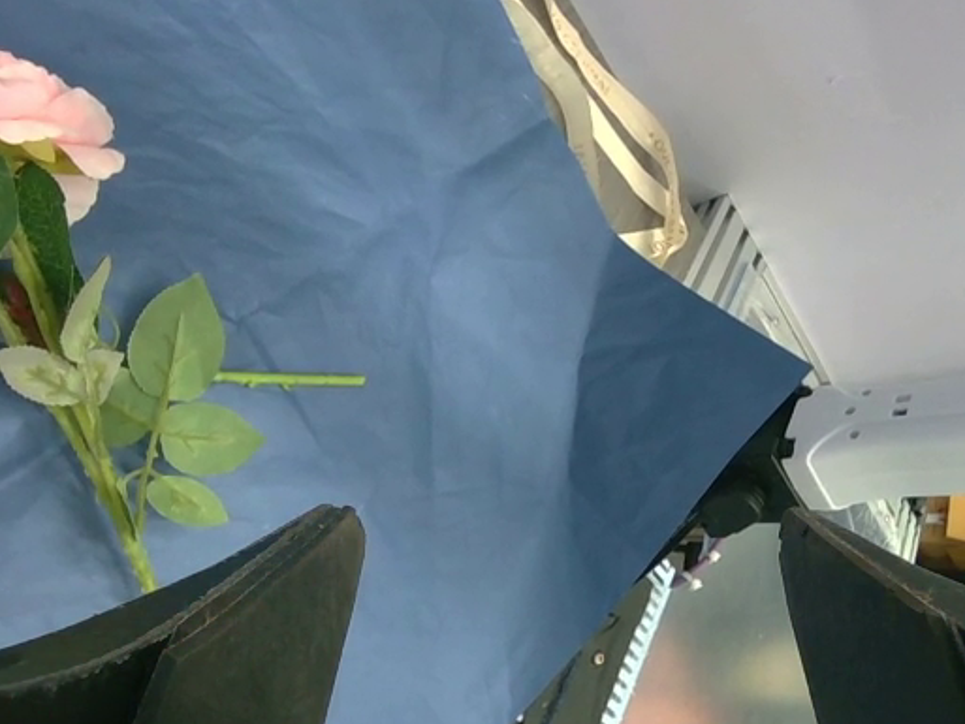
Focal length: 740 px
Q: quick one: does the rose at pixel (29, 106) move right or left to get to the paper at pixel (347, 153)?
A) right
B) left
A: A
Q: would the paper at pixel (347, 153) travel farther from the camera or closer to it on its way to the rose at pixel (29, 106)?
A) farther
B) closer
A: B
